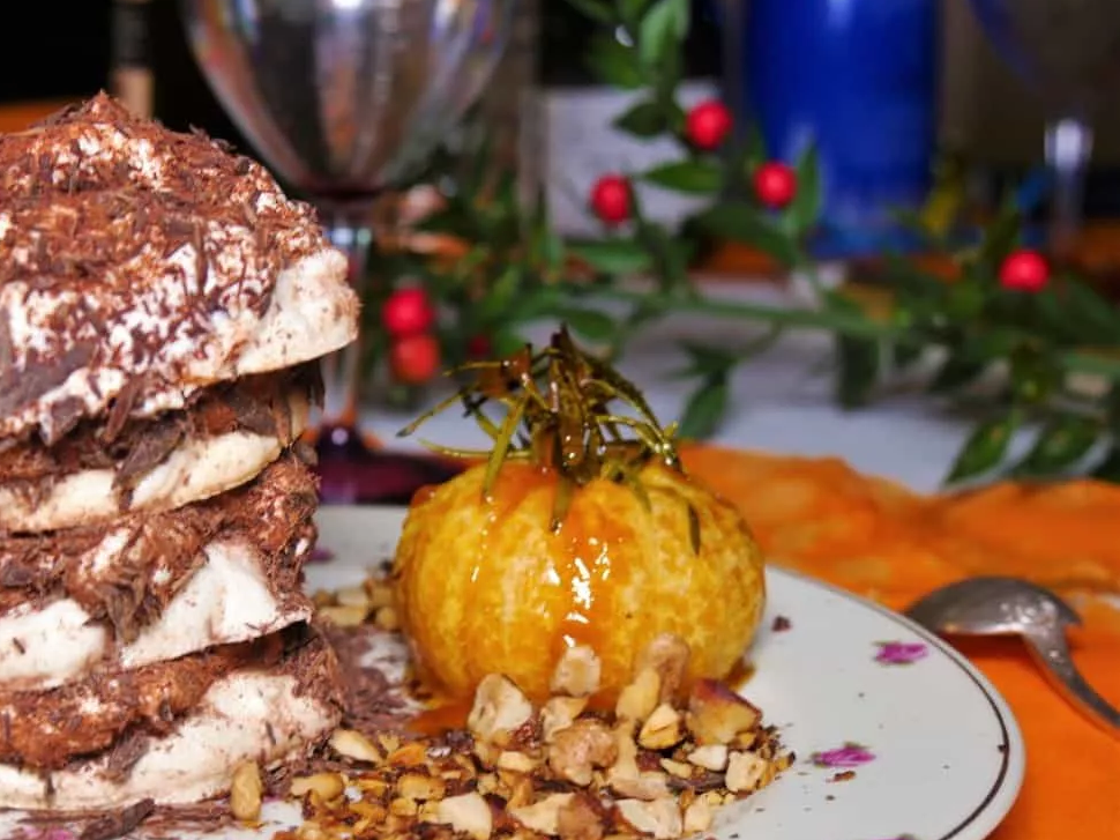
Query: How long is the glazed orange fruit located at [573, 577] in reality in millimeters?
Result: It's about 61 mm long.
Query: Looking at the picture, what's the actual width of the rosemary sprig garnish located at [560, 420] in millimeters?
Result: I'd estimate 40 mm.
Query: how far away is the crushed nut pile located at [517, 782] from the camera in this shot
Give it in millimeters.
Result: About 456 mm from the camera.
